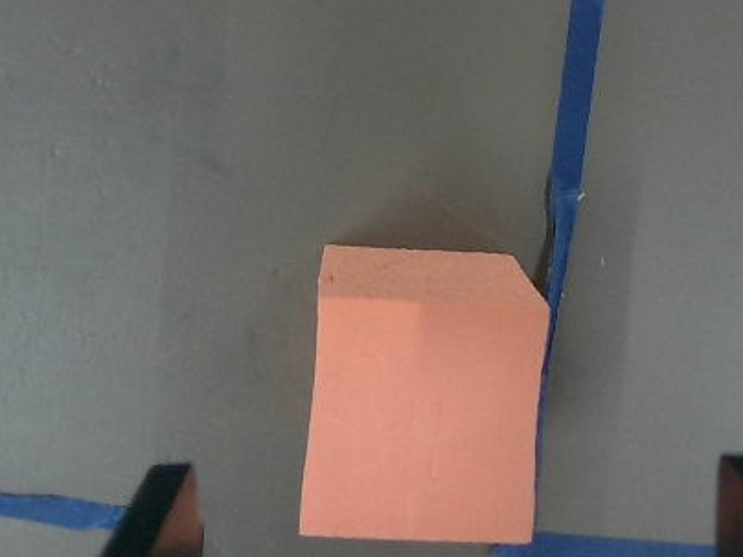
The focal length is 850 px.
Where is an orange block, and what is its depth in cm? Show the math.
Pixel: (431, 335)
Edge pixels: (315, 388), (535, 404)
Span in pixels = sqrt((535 - 315)**2 + (404 - 388)**2) = 221 px
Actual span ~ 5.4 cm
Depth = focal length * actual span / span in pixels = 850 * 5.4 / 221 = 20.8 cm
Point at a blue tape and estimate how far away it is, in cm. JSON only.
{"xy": [56, 510], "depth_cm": 27.3}
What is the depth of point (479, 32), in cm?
25.6
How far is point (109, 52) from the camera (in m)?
0.25
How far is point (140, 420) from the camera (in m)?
0.27
